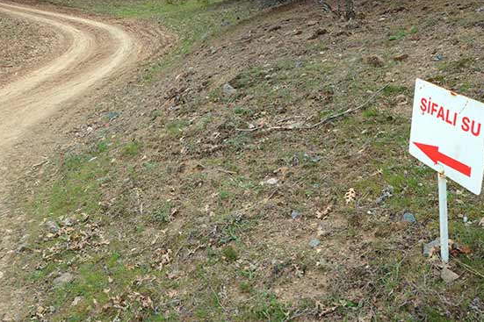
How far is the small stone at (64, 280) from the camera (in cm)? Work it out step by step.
Opposite edges: (53, 285), (73, 274)
Real size ≈ 22.8 cm
Size in the image = √((73 - 53)² + (285 - 274)²) = 23 px
Focal length ≈ 530 px
Distance from the camera = focal length × real size / size in the image = 530 × 22.8 / 23 = 525.4 cm
